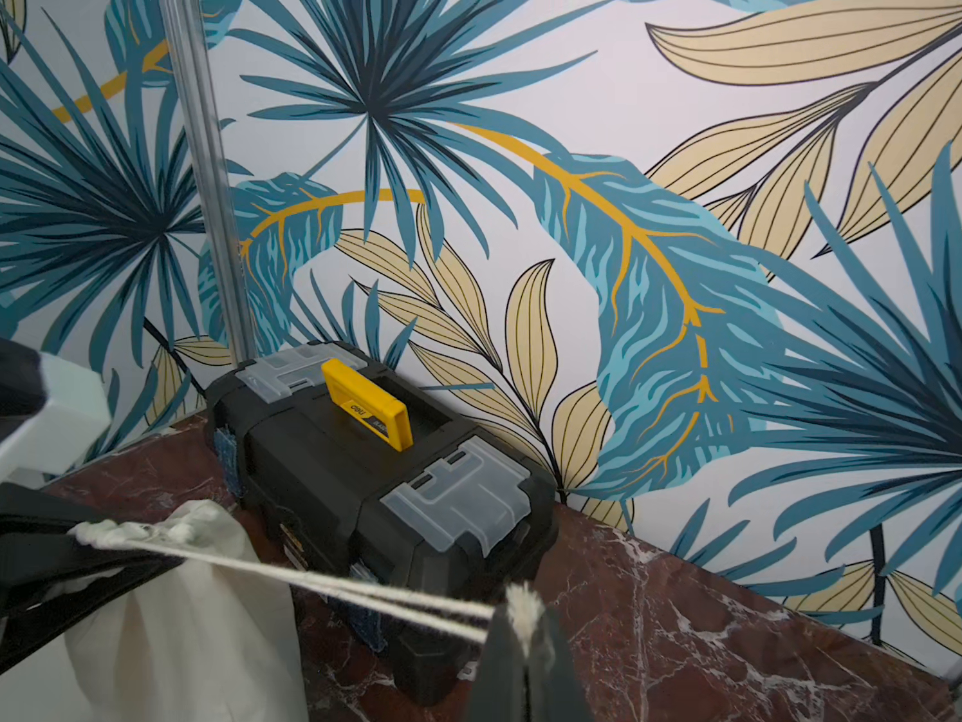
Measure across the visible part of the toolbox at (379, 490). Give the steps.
Physical size ≈ 41.3 cm
Endpoints: (211, 384), (520, 580)
Apparent size = √((520 − 211)² + (580 − 384)²) = 366 px
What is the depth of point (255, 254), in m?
0.757
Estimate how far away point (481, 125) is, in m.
0.530
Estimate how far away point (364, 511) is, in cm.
38.8
